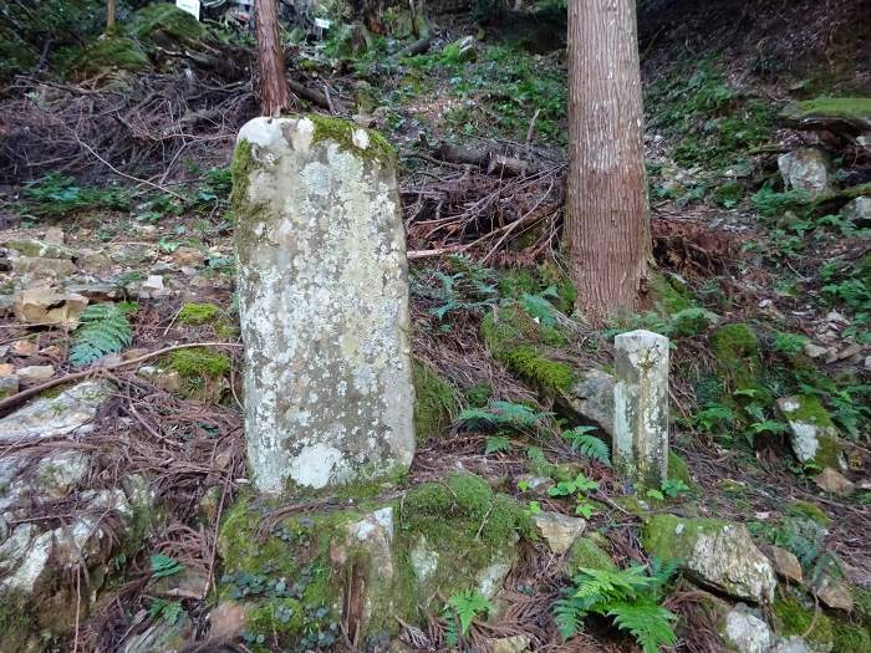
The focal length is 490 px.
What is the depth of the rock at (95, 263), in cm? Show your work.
Edge pixels: (77, 263), (112, 264)
Physical size ≈ 31.1 cm
Size in the image = √((112 - 77)² + (264 - 263)²) = 35 px
Depth = focal length × physical size / size in the image = 490 × 31.1 / 35 = 435.4 cm
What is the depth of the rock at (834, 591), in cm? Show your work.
Edge pixels: (814, 587), (854, 605)
Physical size ≈ 21.4 cm
Size in the image = √((854 - 814)² + (605 - 587)²) = 44 px
Depth = focal length × physical size / size in the image = 490 × 21.4 / 44 = 238.3 cm
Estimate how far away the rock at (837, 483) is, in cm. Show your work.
Edge pixels: (817, 473), (851, 492)
Physical size ≈ 27.9 cm
Size in the image = √((851 - 817)² + (492 - 473)²) = 39 px
Depth = focal length × physical size / size in the image = 490 × 27.9 / 39 = 350.5 cm
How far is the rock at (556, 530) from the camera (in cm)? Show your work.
Edge pixels: (534, 524), (586, 524)
Physical size ≈ 26.1 cm
Size in the image = 586 - 534 = 52 px
Depth = focal length × physical size / size in the image = 490 × 26.1 / 52 = 245.9 cm
